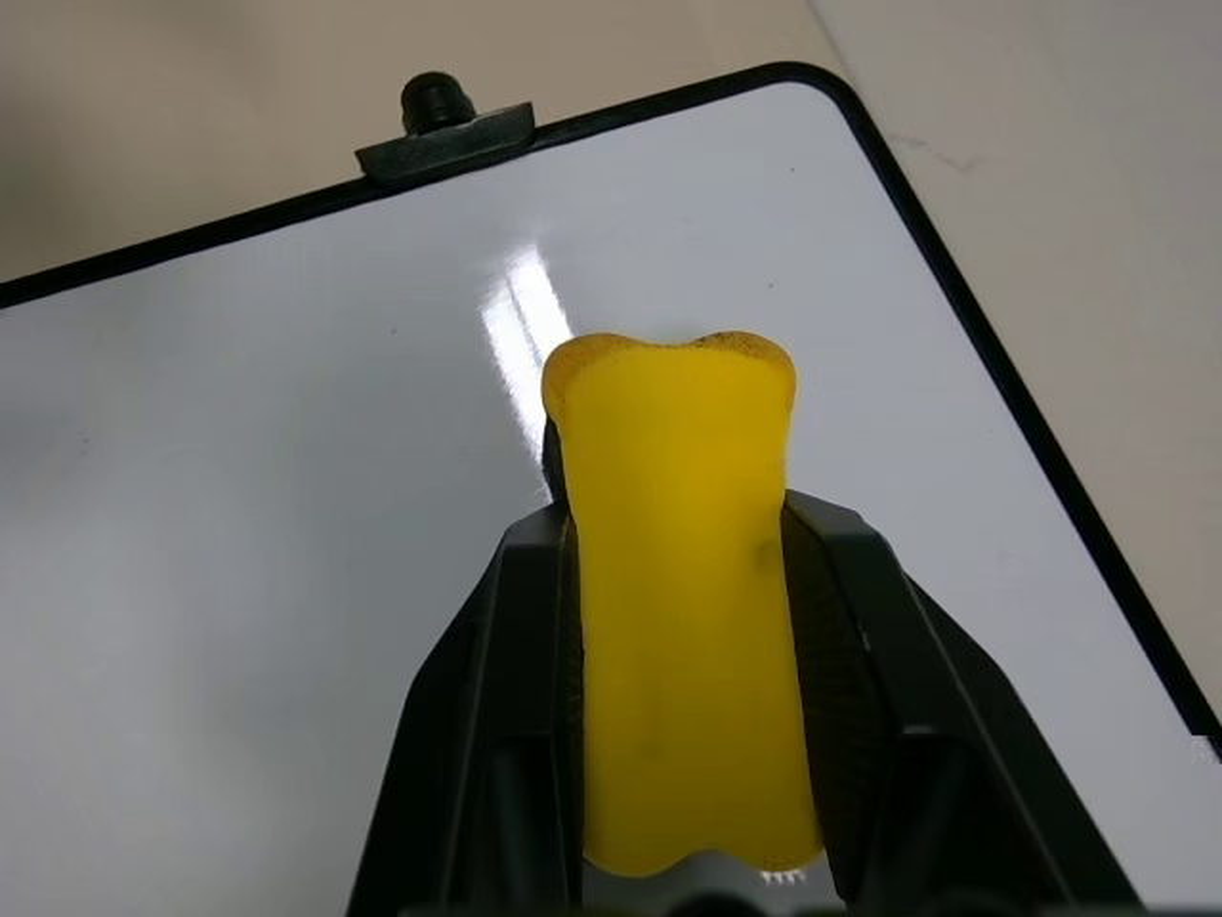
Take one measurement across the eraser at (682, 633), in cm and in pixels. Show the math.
Real span ≈ 6.1 cm
Opposite edges: (666, 344), (695, 853)
Span in the image = √((695 - 666)² + (853 - 344)²) = 510 px
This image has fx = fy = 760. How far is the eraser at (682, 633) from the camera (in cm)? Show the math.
Distance from the camera = focal length · real span / span in the image = 760 · 6.1 / 510 = 9.1 cm
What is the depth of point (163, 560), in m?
0.115
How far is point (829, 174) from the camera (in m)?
0.144
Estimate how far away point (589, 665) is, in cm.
8.6
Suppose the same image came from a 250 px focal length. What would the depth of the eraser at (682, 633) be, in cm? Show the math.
Distance from the camera = focal length · real span / span in the image = 250 · 6.1 / 510 = 3.0 cm
